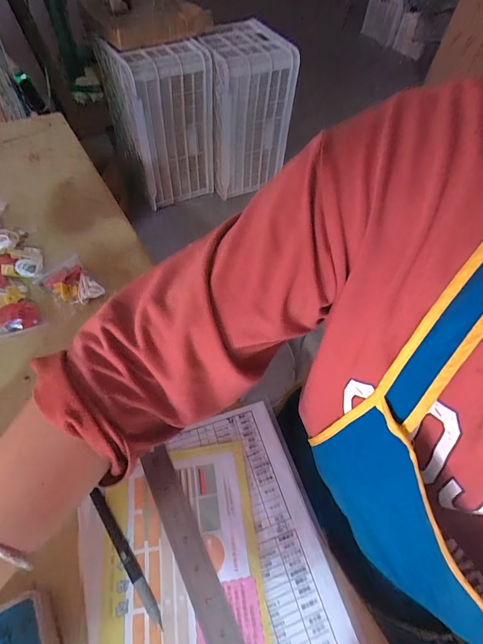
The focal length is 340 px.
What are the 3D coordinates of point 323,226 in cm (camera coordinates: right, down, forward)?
(5.0, -5.8, 20.8)

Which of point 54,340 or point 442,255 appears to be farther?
point 54,340

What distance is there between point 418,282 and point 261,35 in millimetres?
1673

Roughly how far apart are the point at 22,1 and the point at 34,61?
0.33m

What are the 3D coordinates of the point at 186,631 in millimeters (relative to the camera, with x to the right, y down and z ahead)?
(-45, 258, 283)

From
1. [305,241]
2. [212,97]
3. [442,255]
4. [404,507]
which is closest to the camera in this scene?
[442,255]

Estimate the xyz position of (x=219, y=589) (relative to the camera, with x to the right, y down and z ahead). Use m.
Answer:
(-0.019, 0.235, 0.299)

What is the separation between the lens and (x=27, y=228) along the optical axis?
20.74 inches

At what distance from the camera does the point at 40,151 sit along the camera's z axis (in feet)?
2.15

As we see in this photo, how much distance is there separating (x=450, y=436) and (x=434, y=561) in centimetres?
10.4

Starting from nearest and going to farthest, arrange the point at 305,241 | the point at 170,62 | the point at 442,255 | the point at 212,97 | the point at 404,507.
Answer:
the point at 442,255
the point at 305,241
the point at 404,507
the point at 170,62
the point at 212,97

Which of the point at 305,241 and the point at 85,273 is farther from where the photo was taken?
the point at 85,273

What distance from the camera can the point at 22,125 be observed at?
702mm

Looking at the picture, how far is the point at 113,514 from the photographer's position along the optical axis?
0.33 meters

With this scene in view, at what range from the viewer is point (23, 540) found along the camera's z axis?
8.03 inches

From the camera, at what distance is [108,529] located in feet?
1.03

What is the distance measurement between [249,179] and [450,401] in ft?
5.61

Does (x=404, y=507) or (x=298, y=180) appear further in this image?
(x=404, y=507)

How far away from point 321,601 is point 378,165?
0.35 meters

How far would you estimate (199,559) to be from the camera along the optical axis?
12.20 inches

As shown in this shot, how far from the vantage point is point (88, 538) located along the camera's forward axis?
413 mm

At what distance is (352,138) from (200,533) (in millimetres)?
349

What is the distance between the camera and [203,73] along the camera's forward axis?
4.422ft
